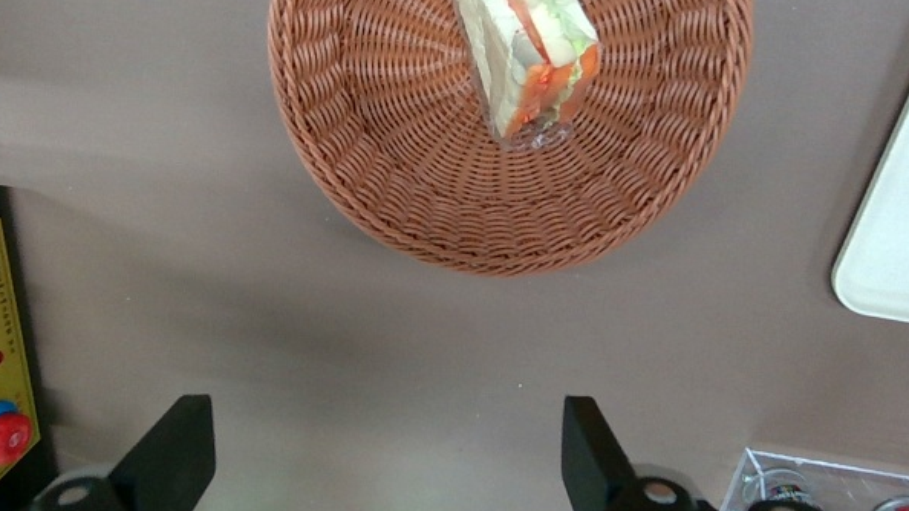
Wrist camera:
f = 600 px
Operator: How far apart are the jaw tips and the tray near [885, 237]? I need it in cm. No need to be exact.
Robot: 44
Operator: What's the horizontal offset of the basket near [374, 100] from the tool tip in this view? I need it in cm. No need to be exact. Use signs: + is left.
Robot: 3
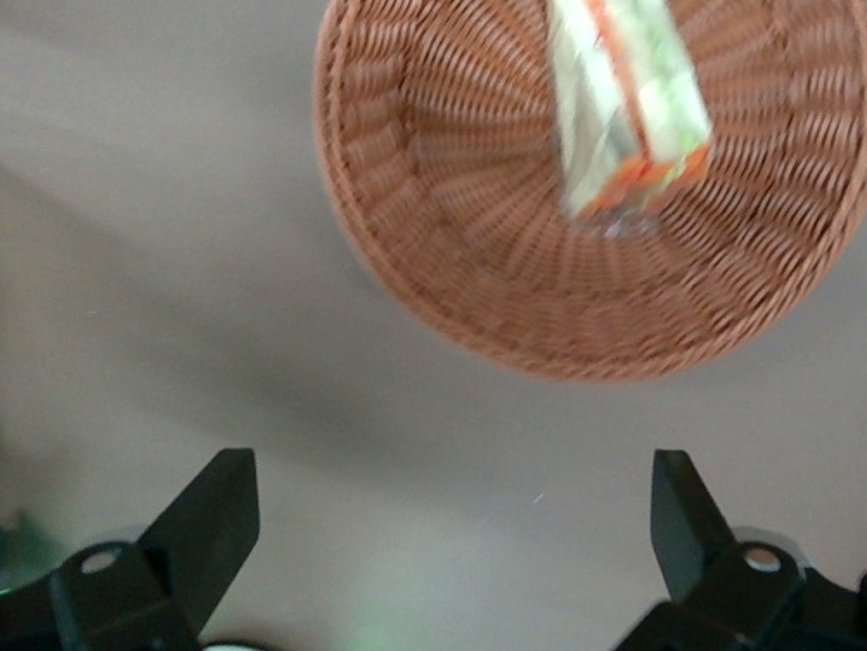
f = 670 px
Operator: How far apart are the jaw tips and the basket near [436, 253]? I need it in cm. No need to be exact.
Robot: 25
Operator: What's the horizontal offset of the sandwich from the tool tip in this view? I need it in cm. No need to be exact. Use signs: + is left.
Robot: -6
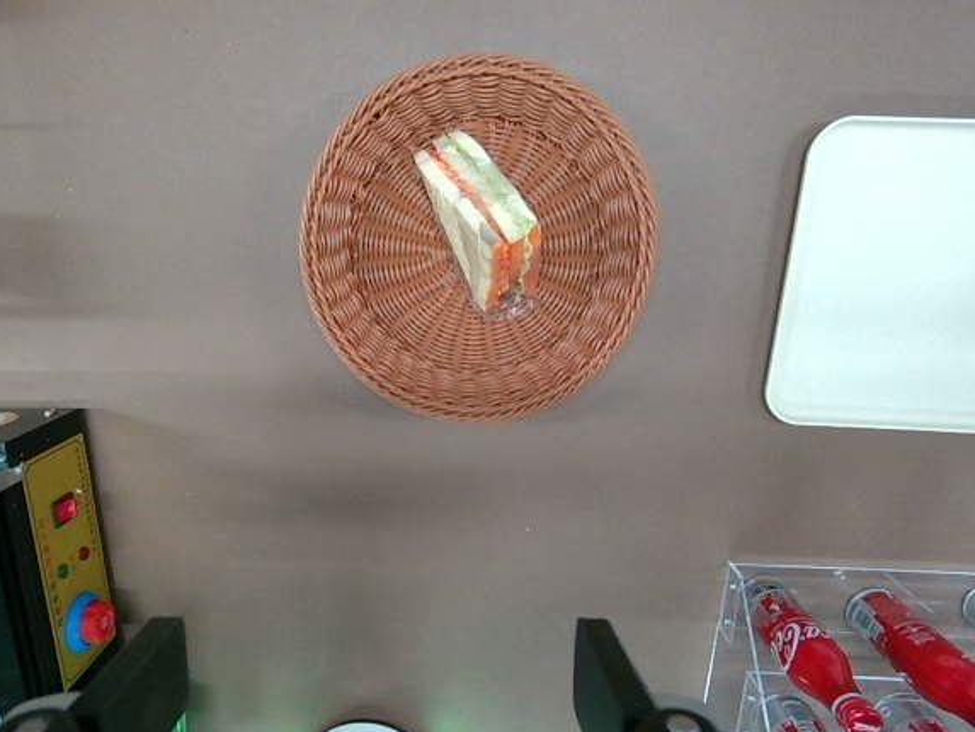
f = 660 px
Operator: How far apart are the jaw tips and the sandwich? I need it in cm. No need to be exact.
Robot: 38
